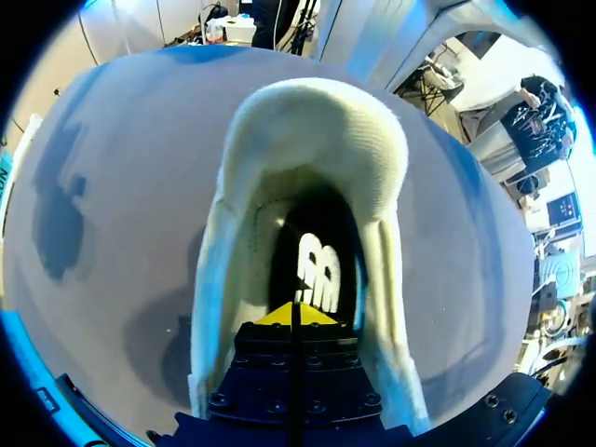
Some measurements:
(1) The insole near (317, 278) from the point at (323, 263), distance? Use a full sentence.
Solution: The estimated distance from the point at (323, 263) to the insole near (317, 278) is 0.4 inches.
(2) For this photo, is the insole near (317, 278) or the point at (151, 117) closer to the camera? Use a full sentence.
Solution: Comparing the insole near (317, 278) and the point at (151, 117), the smaller distance from the camera belongs to the insole near (317, 278).
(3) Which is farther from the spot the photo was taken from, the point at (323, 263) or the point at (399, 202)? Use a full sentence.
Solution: Out of the point at (323, 263) and the point at (399, 202), the one further from the camera is the point at (399, 202).
